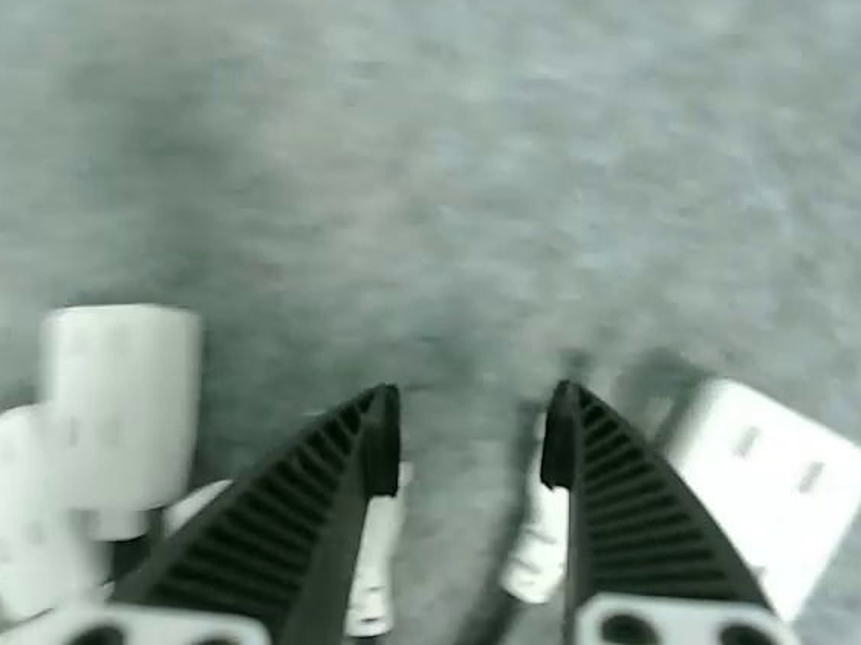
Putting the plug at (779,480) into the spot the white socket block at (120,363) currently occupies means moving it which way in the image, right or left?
left
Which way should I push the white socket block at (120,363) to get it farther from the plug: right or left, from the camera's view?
left
